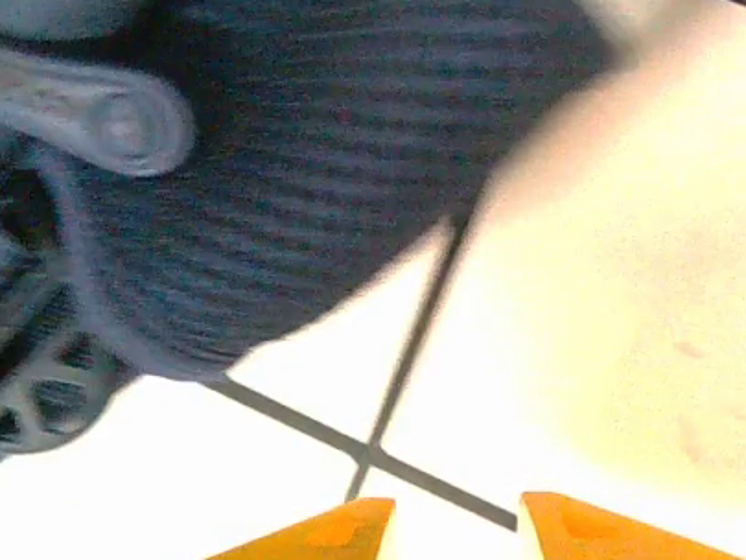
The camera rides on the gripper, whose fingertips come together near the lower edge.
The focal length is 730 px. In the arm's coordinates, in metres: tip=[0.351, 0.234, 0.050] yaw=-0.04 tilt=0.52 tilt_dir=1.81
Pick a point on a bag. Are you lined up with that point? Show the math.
Bag: at (279, 83)
Where the gripper would land: (487, 464)
Error right in the picture ≈ -0.021 m
Error up in the picture ≈ 0.057 m
Picture right, in the arm's axes = (cos(yaw), sin(yaw)) = (cos(-0.04), sin(-0.04)) = (0.999, -0.040)
Picture up, in the arm's axes = (-sin(yaw), cos(yaw)) = (0.040, 0.999)
Move = error right × picture right + error up × picture up = -0.021 × (0.999, -0.040) + 0.057 × (0.040, 0.999) = (-0.019, 0.058) m
New position = tip + move = (0.351, 0.234) + (-0.019, 0.058) = (0.332, 0.292) m
Distance to move = √((-0.019)² + 0.058²) = 0.061 m
Lined up (within 0.02 m)? 0.061 ≥ 0.02, so no
